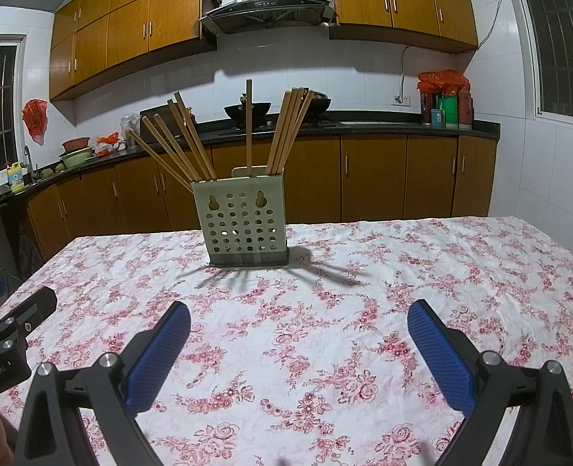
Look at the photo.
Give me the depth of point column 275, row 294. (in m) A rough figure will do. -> 0.35 m
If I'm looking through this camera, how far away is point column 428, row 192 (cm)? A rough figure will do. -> 154 cm
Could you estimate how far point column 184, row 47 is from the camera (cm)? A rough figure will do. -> 148 cm
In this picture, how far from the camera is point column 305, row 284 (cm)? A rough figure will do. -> 37 cm
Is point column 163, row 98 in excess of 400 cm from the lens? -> No
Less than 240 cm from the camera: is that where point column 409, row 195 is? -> Yes
